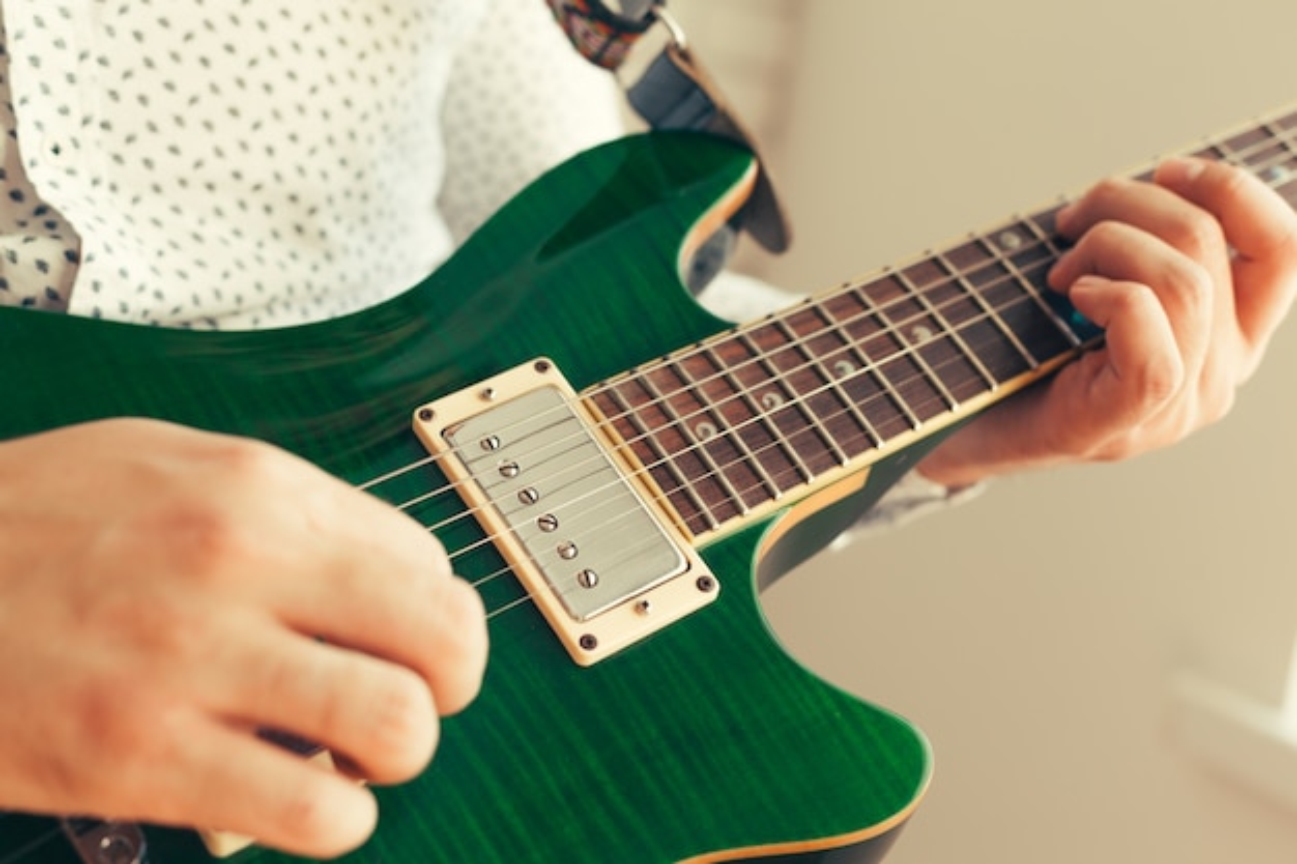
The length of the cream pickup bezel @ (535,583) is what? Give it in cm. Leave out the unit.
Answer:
8.4
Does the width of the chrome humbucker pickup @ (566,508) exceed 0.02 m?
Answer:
yes
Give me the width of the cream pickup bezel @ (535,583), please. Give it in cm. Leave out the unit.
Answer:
4.4
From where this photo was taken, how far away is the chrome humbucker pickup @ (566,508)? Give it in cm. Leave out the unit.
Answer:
50.1
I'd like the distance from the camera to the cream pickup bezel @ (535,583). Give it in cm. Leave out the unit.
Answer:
48.6
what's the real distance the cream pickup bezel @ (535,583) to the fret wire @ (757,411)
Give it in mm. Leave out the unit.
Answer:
95
